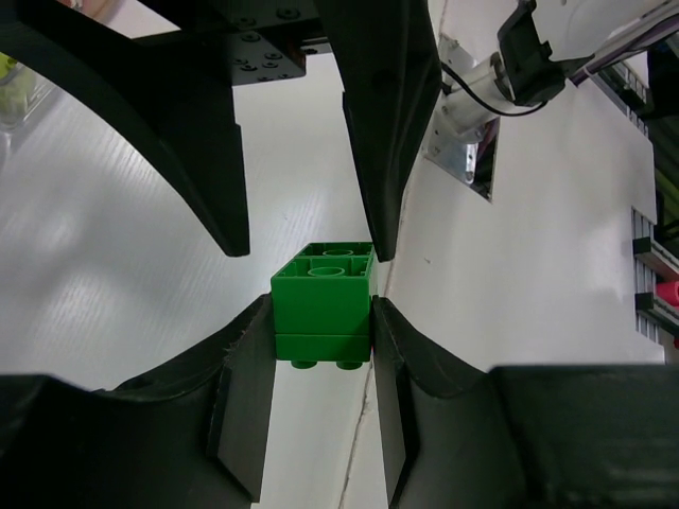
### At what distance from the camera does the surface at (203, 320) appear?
32 cm

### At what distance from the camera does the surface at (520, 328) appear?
51 cm

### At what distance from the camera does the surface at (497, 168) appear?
56 cm

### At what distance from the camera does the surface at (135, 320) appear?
29 cm

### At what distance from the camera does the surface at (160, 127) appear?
15 cm

